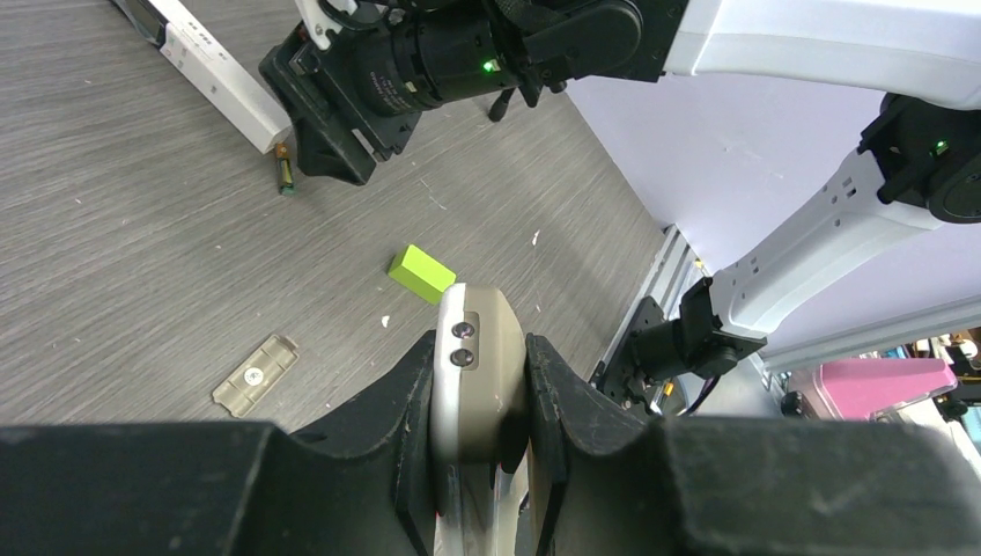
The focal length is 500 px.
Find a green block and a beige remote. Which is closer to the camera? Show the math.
Green block: at (421, 271), depth: about 41.4 cm
Beige remote: at (487, 307), depth: about 11.7 cm
Compare the depths: 11.7 < 41.4
Closer to the camera: beige remote
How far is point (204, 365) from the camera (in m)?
0.30
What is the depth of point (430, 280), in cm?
41.6
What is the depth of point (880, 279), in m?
0.72
